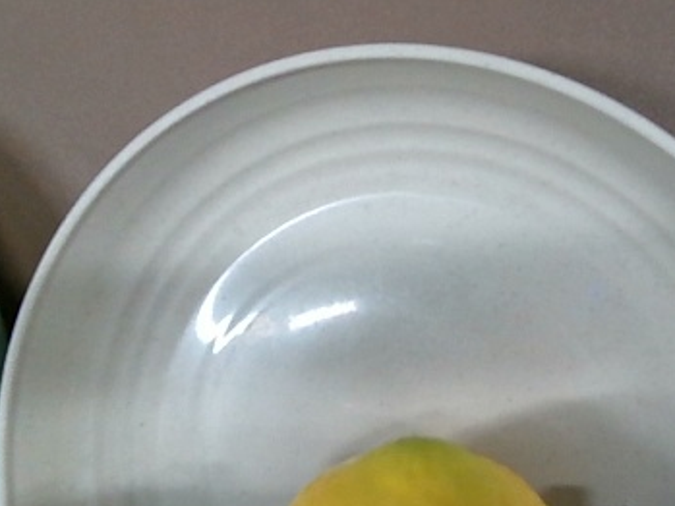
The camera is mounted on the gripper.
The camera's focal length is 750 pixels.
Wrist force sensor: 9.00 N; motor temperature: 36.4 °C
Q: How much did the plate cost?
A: Can't tell from the photo
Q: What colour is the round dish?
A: Off-white or pale grey
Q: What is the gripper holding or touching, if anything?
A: No part of the gripper is visible, so the photo doesn't show it holding or touching anything.
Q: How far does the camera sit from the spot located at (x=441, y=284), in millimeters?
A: around 160 mm
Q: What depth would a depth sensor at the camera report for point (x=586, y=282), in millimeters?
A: around 148 mm
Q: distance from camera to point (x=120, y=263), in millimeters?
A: around 182 mm
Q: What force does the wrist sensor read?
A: 9.00 N
